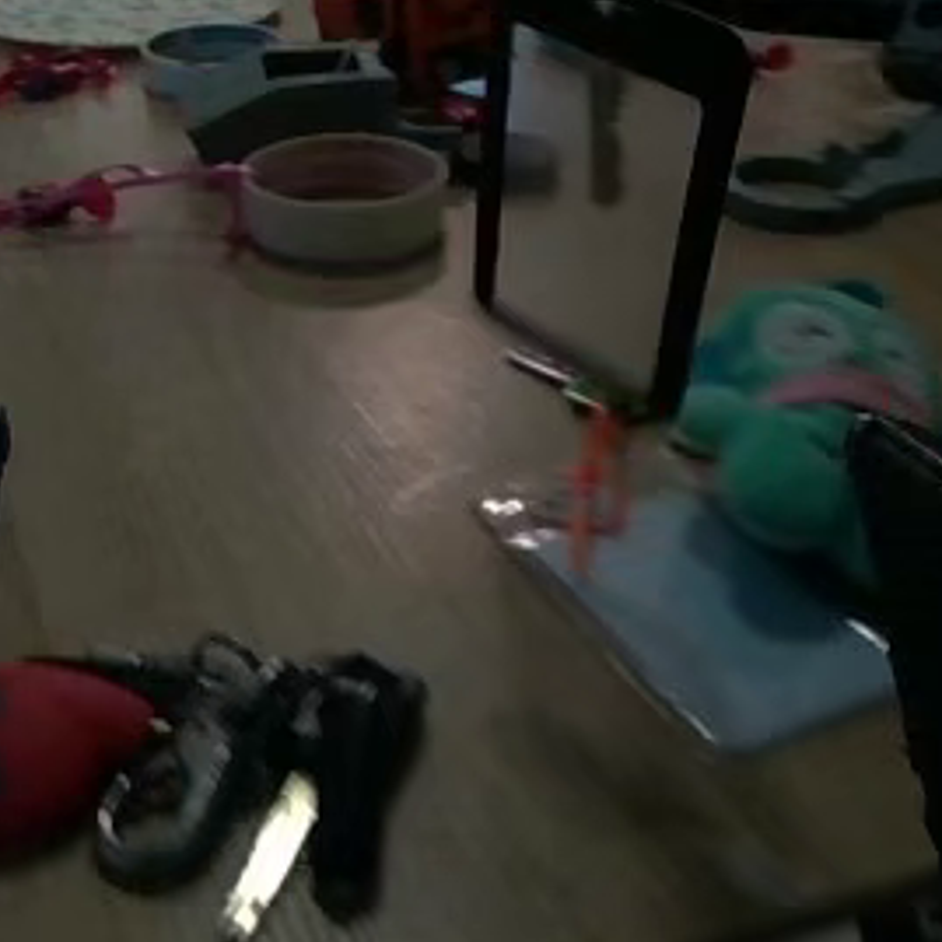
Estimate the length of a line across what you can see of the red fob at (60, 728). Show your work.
True size ≈ 3.9 cm
Endpoints: (39, 848), (72, 662)
Size in pixels = √((72 − 39)² + (848 − 662)²) = 189 px
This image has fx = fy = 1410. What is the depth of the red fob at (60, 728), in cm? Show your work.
Depth = focal length × true size ÷ size in pixels = 1410 × 3.9 ÷ 189 = 29.1 cm
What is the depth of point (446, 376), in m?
0.458
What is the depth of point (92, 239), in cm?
55.3
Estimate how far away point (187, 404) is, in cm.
44.2
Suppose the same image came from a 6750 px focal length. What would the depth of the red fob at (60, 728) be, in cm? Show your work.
Depth = focal length × true size ÷ size in pixels = 6750 × 3.9 ÷ 189 = 139.3 cm
